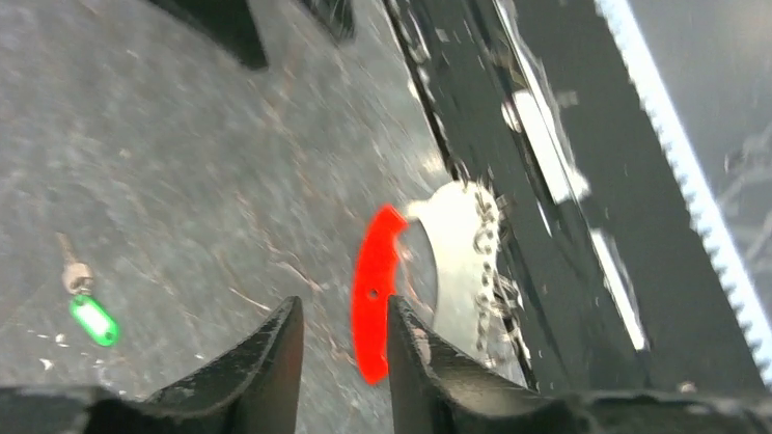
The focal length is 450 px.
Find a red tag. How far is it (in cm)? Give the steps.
Position in the image: (377, 259)
Edges: (364, 376), (386, 204)
Size in pixels = √((386 − 364)² + (376 − 204)²) = 173 px
True size ≈ 11.4 cm
Depth = focal length × true size ÷ size in pixels = 450 × 11.4 ÷ 173 = 29.7 cm
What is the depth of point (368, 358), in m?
0.295
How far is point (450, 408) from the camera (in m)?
0.065
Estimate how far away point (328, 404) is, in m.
0.304
